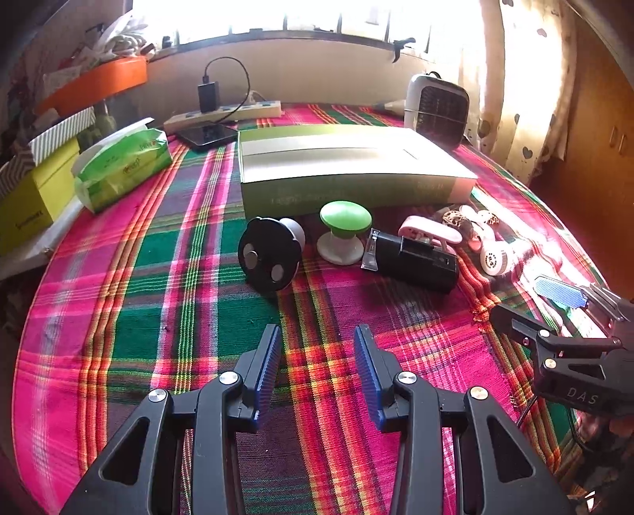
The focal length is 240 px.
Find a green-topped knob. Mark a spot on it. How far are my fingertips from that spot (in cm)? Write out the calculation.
Where the fingertips would meet: at (316, 333), depth ~ 13.1 cm
Green-topped knob: at (346, 218), depth ~ 14.9 cm
Ahead = object depth - fingertip depth = 14.9 - 13.1 = 1.8 cm
Right of the fingertips ~ 1.9 cm
Down from the fingertips ~ -6.6 cm
Distance = sqrt(ahead**2 + right**2 + down**2) = sqrt(1.8**2 + 1.9**2 + (-6.6)**2) = 7.1 cm
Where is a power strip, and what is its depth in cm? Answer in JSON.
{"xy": [260, 109], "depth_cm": 40.2}
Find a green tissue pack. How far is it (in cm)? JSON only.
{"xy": [139, 154], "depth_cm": 21.7}
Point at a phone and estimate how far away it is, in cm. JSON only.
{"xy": [210, 136], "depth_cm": 31.1}
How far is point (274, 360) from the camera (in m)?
0.095
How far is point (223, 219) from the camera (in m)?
0.189
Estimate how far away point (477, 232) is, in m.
0.174
